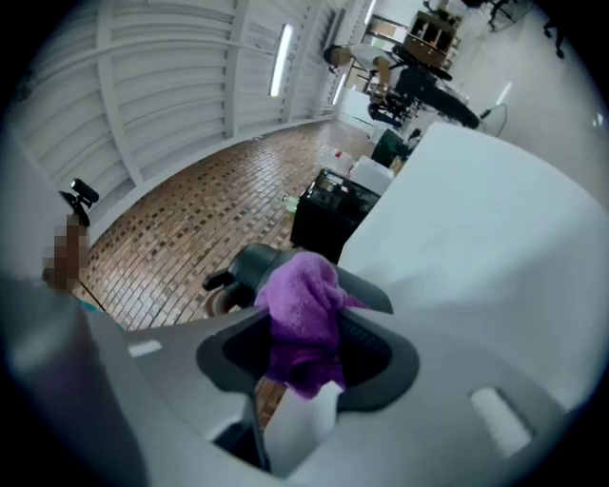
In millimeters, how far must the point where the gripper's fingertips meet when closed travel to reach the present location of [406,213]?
286

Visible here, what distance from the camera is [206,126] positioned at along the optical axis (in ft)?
4.856

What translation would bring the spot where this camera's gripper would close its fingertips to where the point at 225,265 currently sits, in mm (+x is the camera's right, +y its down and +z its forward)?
(-477, 108, 683)

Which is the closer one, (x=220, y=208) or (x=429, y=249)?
(x=429, y=249)

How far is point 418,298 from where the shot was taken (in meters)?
0.140

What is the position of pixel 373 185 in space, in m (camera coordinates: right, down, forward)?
(0.725, -0.580, 1.405)

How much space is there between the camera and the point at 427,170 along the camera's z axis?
0.753 ft

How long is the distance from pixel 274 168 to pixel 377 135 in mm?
3816

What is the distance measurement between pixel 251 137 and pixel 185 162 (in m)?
1.107

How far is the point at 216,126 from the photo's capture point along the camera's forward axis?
160.7cm

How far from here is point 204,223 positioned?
2.970 feet

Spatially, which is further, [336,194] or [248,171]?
[248,171]

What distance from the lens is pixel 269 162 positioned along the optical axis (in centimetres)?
154.5

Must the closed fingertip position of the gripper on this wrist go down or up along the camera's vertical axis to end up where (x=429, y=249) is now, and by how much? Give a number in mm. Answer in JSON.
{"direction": "up", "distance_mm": 39}

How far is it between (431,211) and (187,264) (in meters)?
1.080

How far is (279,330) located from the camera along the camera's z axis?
3.27 inches

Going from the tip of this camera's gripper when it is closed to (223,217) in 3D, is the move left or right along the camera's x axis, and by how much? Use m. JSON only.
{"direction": "left", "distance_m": 0.604}

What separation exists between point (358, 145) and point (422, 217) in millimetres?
3783

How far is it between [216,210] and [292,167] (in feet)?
3.301

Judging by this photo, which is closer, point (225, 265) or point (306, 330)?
point (306, 330)

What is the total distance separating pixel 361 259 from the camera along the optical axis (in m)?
0.407

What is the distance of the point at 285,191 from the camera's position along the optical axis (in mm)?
1298

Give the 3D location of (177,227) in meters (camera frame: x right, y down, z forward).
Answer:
(-0.917, -0.080, 0.825)

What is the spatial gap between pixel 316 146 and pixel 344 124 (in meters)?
3.557

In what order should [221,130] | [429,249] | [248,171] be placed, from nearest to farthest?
[429,249] < [248,171] < [221,130]

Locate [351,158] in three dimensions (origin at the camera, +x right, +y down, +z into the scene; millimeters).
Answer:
(510, -900, 1439)

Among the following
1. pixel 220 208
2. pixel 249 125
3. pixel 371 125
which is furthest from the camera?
pixel 371 125
